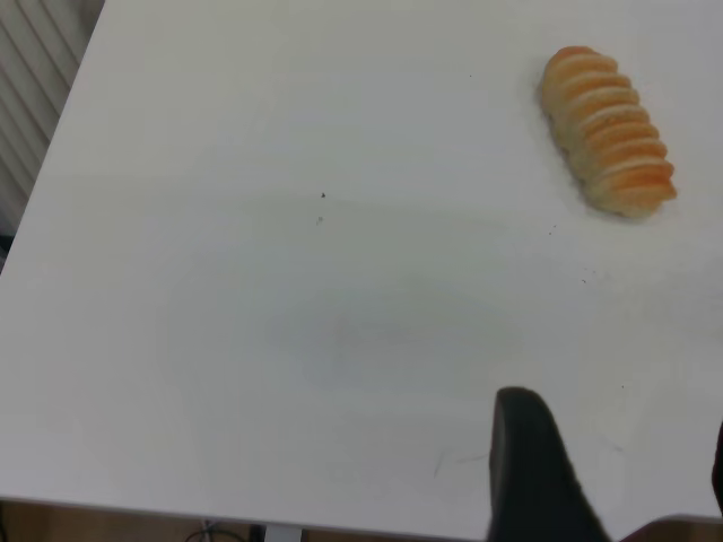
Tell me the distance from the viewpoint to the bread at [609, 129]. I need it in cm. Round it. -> Roughly 49 centimeters.
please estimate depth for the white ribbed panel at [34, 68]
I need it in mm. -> Estimated at 712 millimeters.
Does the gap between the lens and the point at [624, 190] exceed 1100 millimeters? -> No.
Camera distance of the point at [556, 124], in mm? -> About 526 millimeters from the camera.
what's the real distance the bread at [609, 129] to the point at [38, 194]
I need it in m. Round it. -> I get 0.41 meters.
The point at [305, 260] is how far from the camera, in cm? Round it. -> About 48 centimeters from the camera.
